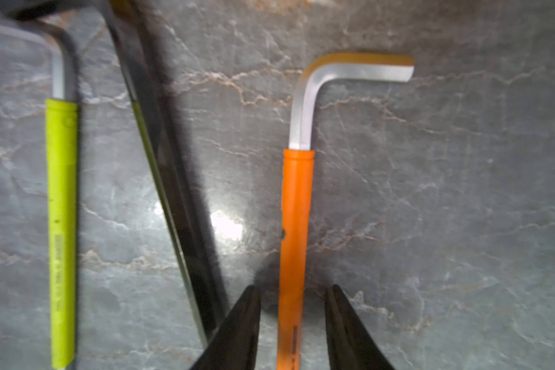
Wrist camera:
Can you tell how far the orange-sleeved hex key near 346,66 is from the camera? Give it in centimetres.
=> 7.0 centimetres
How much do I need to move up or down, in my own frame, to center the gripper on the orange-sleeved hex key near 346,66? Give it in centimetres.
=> up 8.9 centimetres
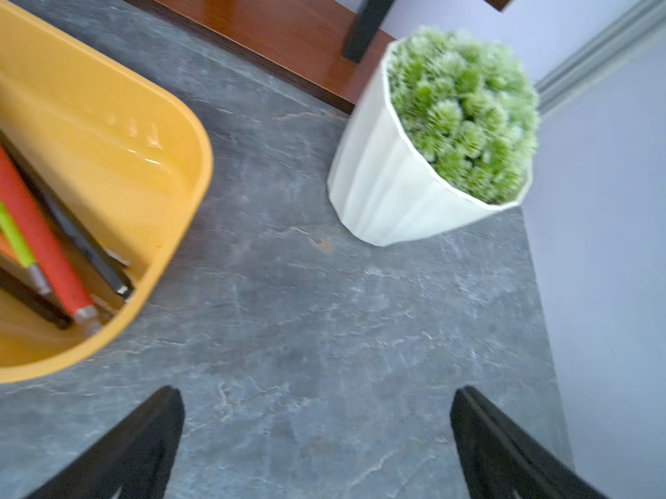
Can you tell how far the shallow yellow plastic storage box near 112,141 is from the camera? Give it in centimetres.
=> 21.9 centimetres
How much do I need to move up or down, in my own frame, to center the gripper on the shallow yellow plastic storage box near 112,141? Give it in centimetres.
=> up 5.6 centimetres
